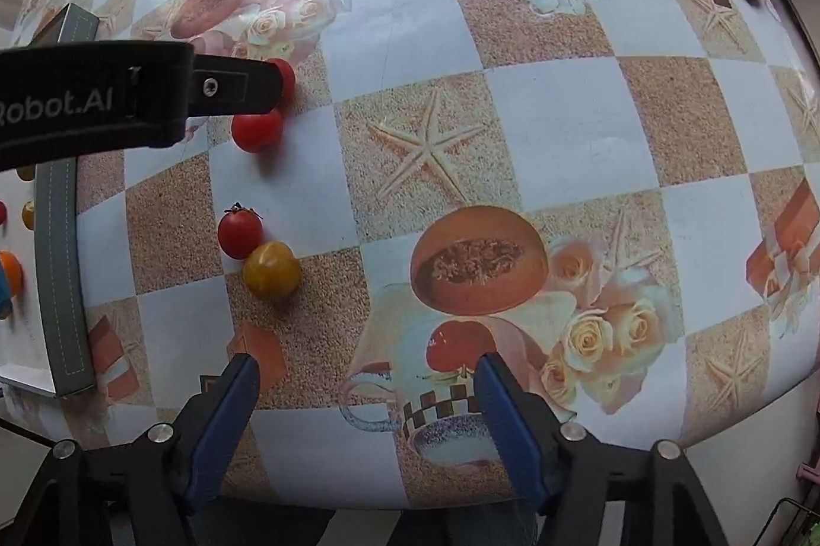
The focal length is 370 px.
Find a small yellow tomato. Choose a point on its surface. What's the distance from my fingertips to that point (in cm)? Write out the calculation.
Where the fingertips would meet: pixel (368, 366), depth ≈ 12.9 cm
Small yellow tomato: pixel (270, 271), depth ≈ 13.4 cm
Forward = object depth - fingertip depth = 13.4 - 12.9 = 0.5 cm
Right of the fingertips ≈ -3.7 cm
Down from the fingertips ≈ -3.4 cm
Straight-line distance = √(forward² + right² + down²) = √(0.5² + (-3.7)² + (-3.4)²) = 5.0 cm
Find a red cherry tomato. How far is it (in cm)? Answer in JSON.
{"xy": [254, 132], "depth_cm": 13.5}
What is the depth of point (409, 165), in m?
0.139
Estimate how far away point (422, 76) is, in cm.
13.6
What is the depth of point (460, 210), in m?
0.135
